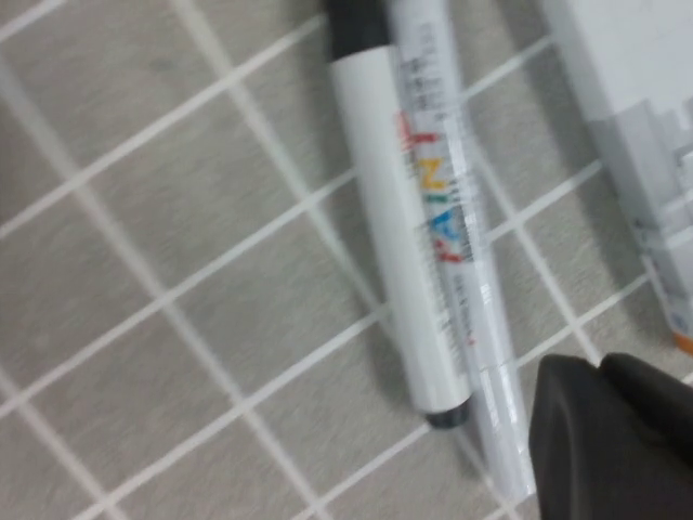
What's the camera depth reading for the spot at pixel 685,186?
[A] 18 cm [B] 30 cm
A

Looking at this photo, what's the depth of the spot at pixel 44,351?
[A] 18 cm [B] 29 cm [C] 11 cm
A

what is distance of the spot at pixel 461,217 to the camera
[A] 5 cm [B] 18 cm [C] 10 cm
B

I'm wondering how far the spot at pixel 446,200 is from the spot at pixel 610,88.
[A] 2 cm [B] 8 cm [C] 5 cm [D] 3 cm
C

For this image, determine the depth of the spot at pixel 51,169.
[A] 9 cm [B] 3 cm [C] 5 cm [D] 17 cm
D

Report the depth value at the spot at pixel 446,200.
[A] 17 cm [B] 9 cm
A

Camera-to-spot at pixel 83,25 range?
[A] 33 cm [B] 17 cm [C] 63 cm
B

distance from camera to the spot at pixel 610,88?
[A] 29 cm [B] 17 cm
B

